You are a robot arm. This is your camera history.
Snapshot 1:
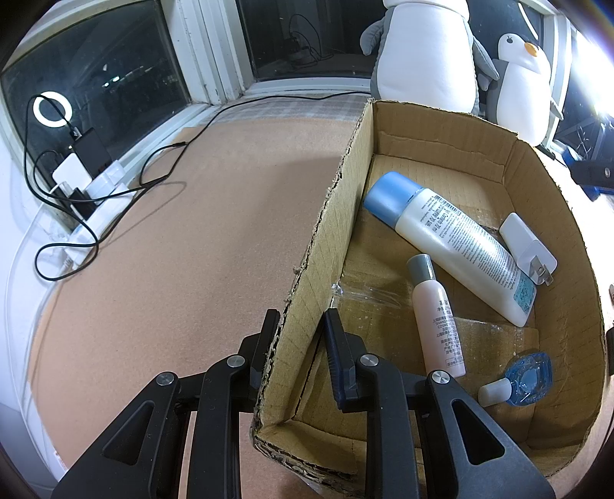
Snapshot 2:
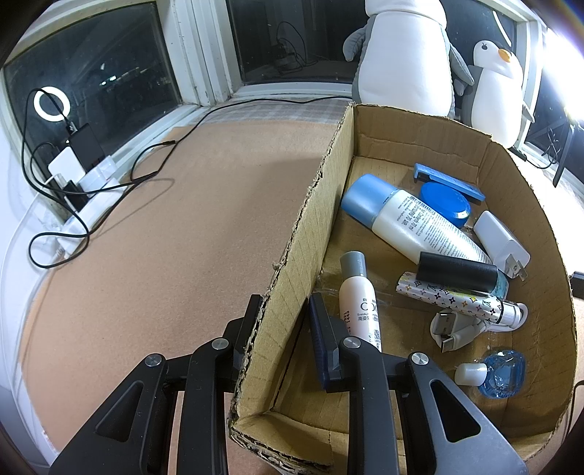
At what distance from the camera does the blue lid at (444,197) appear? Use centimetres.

15.2

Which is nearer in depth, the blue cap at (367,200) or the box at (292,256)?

box

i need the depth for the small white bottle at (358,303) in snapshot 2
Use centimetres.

10.7

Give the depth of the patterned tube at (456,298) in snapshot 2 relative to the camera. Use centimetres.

9.3

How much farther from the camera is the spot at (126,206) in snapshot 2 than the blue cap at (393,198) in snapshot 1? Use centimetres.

8.6

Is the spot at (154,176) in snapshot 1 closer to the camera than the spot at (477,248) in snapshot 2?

no

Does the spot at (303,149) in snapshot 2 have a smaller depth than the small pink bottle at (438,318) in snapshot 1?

no

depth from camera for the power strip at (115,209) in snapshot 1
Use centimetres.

22.7

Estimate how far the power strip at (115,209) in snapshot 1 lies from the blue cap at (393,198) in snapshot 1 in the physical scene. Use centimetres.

31.3

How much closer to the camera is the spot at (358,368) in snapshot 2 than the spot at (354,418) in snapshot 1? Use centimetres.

3.4

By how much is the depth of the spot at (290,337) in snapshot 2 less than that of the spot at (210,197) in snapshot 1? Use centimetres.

12.2

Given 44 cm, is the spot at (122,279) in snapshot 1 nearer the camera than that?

yes

